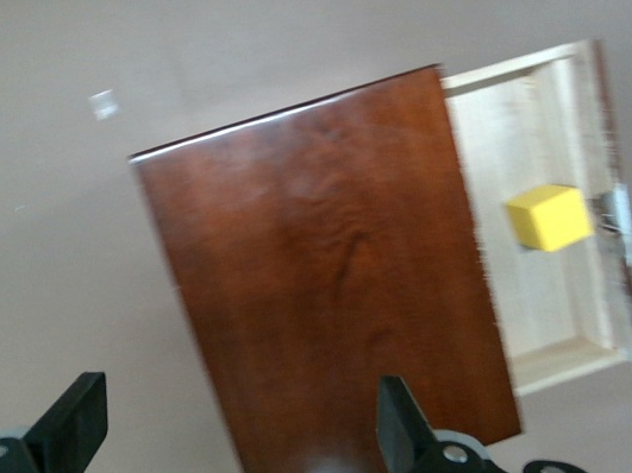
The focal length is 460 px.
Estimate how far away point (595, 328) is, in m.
0.48
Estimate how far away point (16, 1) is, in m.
0.52
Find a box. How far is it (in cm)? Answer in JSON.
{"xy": [329, 278], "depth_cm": 38.3}
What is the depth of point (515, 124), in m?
0.47
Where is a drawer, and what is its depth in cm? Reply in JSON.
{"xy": [531, 147], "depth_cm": 47.3}
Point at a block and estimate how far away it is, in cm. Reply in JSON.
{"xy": [546, 218], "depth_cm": 44.0}
